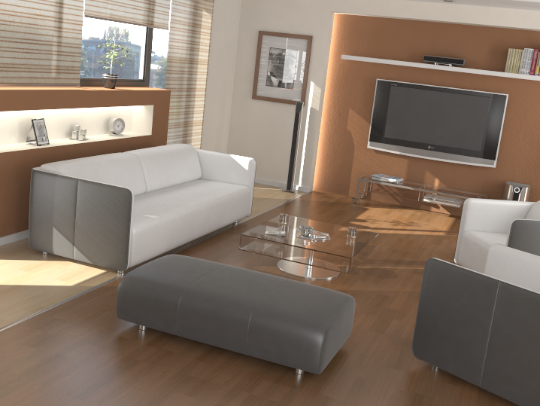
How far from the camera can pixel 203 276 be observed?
400 centimetres

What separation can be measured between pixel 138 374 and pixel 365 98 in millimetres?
5857

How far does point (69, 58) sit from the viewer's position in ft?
18.8

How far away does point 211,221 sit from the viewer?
597cm

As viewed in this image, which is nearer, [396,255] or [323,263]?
[323,263]

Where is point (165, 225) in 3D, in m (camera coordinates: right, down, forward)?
(-0.81, 0.17, 5.19)

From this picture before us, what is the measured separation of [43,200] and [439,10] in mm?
5139

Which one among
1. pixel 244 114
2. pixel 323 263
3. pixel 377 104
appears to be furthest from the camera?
pixel 244 114

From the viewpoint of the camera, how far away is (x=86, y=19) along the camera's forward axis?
627 cm

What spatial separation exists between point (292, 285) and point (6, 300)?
1794 millimetres

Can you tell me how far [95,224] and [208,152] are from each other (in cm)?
222

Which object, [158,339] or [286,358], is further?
[158,339]

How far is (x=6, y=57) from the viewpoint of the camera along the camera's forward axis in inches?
200

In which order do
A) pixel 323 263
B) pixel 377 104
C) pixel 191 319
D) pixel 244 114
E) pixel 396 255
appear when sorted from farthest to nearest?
pixel 244 114, pixel 377 104, pixel 396 255, pixel 323 263, pixel 191 319

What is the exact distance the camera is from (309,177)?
28.6 feet

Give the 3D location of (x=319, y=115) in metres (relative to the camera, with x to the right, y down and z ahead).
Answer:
(0.64, -1.13, 8.60)

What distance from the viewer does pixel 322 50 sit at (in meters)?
8.38

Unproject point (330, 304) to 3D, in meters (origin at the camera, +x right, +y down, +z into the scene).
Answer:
(0.34, 0.57, 3.77)

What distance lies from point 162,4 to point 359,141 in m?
3.13

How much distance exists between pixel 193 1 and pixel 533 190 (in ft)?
15.0

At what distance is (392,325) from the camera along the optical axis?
4.49 meters

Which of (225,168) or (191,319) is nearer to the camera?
(191,319)

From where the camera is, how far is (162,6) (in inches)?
274
